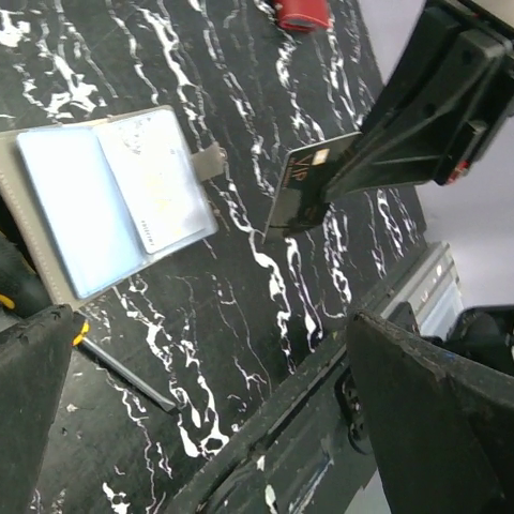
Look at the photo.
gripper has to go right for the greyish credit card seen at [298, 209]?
Yes.

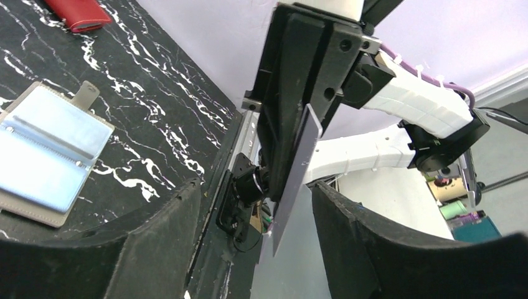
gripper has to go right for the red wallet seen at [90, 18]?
No.

